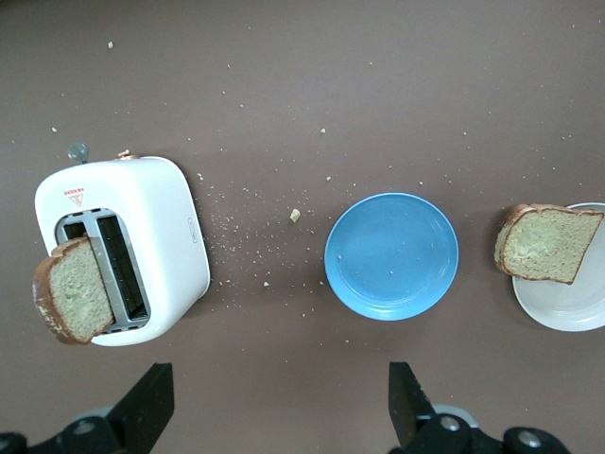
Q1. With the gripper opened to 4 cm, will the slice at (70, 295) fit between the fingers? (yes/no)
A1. no

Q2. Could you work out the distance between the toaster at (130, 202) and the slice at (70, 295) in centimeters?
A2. That's roughly 11.5 cm.

